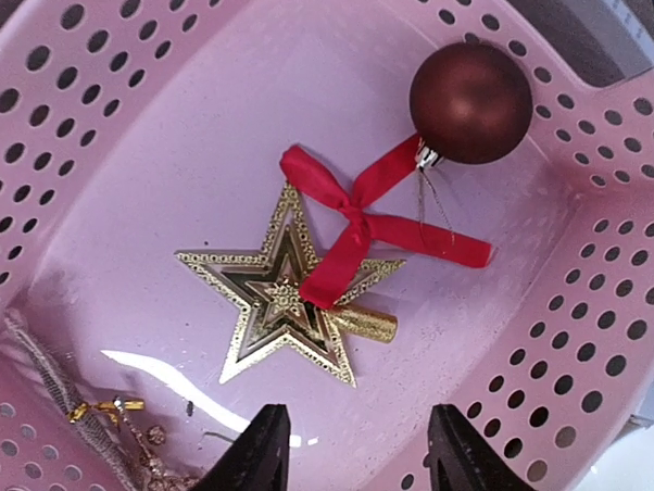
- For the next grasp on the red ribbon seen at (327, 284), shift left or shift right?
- Left
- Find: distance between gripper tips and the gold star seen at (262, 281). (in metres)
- ~0.073 metres
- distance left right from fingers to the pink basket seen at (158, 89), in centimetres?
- Left 8.4 centimetres
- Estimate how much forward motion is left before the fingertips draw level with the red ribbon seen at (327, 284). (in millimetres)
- ~61 millimetres
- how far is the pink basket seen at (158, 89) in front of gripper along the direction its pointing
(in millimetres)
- ~82 millimetres
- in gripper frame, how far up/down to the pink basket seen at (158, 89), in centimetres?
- Up 8.7 centimetres
